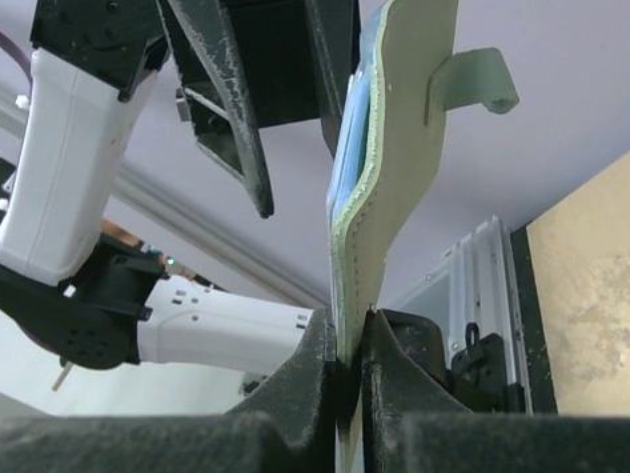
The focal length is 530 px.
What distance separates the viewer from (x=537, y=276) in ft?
1.84

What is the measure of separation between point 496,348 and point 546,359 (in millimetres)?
61

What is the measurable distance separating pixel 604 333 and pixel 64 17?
1.509ft

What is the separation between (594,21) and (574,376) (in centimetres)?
34.9

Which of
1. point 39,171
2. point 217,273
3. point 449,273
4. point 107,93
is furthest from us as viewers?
point 217,273

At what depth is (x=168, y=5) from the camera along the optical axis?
0.20m

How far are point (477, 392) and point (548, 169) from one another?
0.30 meters

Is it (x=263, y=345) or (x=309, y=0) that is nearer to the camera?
(x=309, y=0)

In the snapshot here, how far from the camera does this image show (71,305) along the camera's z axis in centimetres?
40.5

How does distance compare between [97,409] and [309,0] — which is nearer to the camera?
[309,0]

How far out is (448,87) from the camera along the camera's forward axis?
0.17 meters

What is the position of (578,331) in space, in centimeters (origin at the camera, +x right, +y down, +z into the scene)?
(24.5, 8.8, 46.4)

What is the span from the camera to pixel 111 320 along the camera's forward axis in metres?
0.41

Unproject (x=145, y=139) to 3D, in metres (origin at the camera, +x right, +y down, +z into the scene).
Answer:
(-0.223, -0.128, 0.716)

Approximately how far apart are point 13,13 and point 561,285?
69.0cm

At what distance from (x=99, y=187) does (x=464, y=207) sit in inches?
18.35

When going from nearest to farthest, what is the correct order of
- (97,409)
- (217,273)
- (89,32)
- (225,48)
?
(225,48) → (89,32) → (217,273) → (97,409)

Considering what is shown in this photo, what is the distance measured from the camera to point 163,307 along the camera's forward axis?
1.411 ft

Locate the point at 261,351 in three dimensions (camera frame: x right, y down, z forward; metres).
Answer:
(-0.043, 0.095, 0.432)

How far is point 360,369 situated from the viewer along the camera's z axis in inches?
3.93

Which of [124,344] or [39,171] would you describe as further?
[124,344]

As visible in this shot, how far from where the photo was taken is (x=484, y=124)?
604 millimetres

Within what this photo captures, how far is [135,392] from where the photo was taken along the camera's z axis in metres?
2.78
